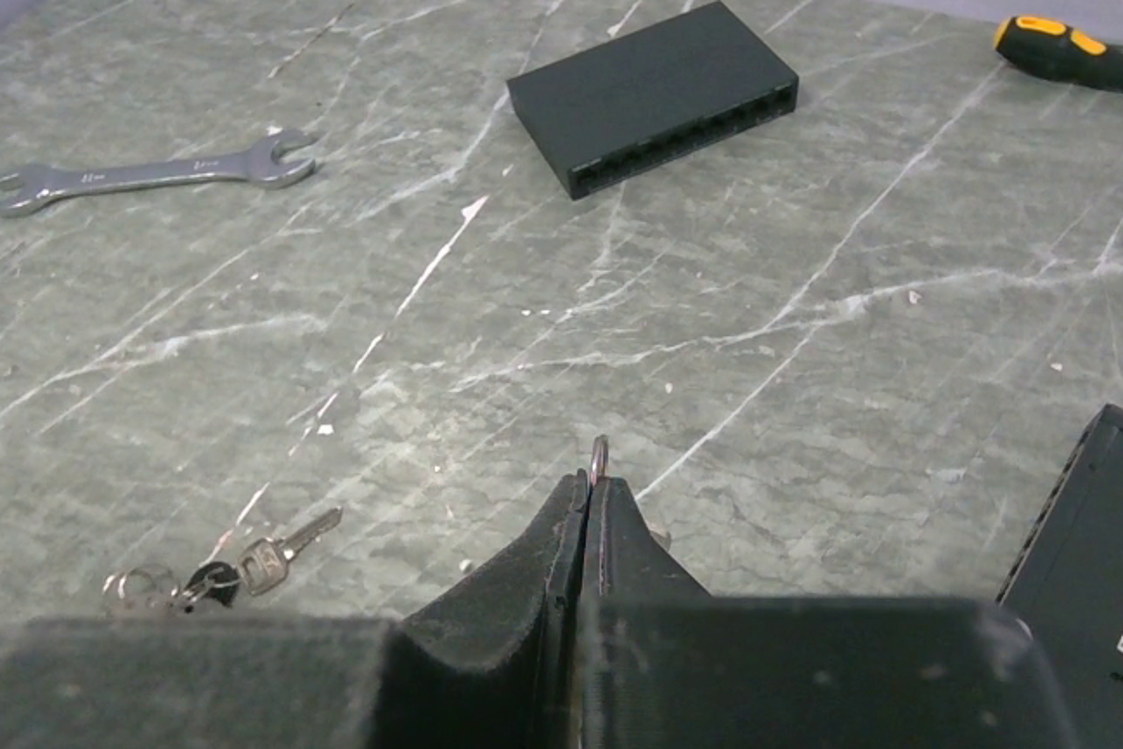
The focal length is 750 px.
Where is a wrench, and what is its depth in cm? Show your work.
Position in the image: (42, 184)
Endpoints: (11, 195), (279, 159)
Span in pixels = sqrt((279 - 11)**2 + (195 - 159)**2) = 270 px
True span ~ 18.8 cm
Depth = focal length * true span / span in pixels = 750 * 18.8 / 270 = 52.2 cm
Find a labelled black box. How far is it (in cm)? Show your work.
Position in the image: (680, 82)
Endpoints: (535, 142), (768, 46)
Span in pixels = sqrt((768 - 535)**2 + (142 - 46)**2) = 252 px
True span ~ 16.3 cm
Depth = focal length * true span / span in pixels = 750 * 16.3 / 252 = 48.5 cm
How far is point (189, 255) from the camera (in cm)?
46.6
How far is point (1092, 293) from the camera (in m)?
0.390
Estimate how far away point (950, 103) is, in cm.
47.5
